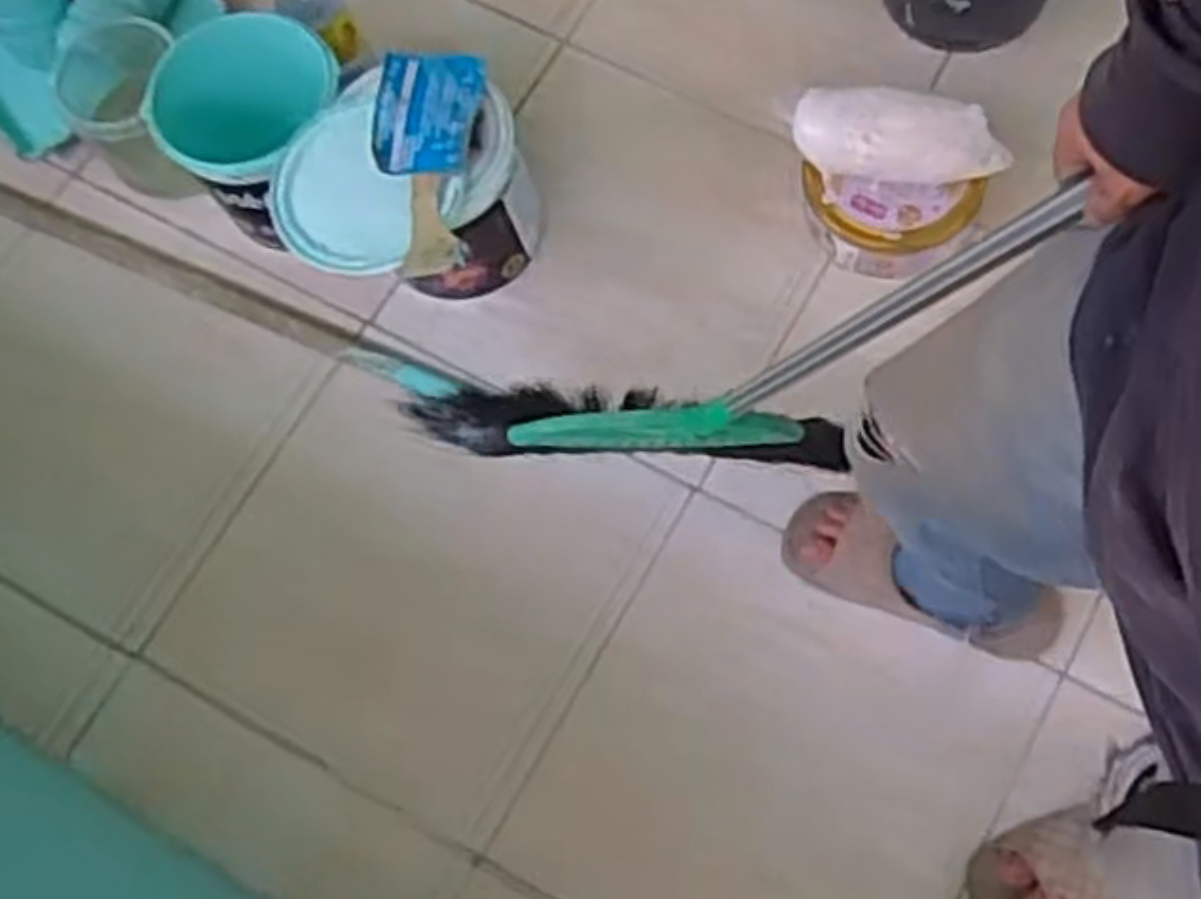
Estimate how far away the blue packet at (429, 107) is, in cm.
119.3
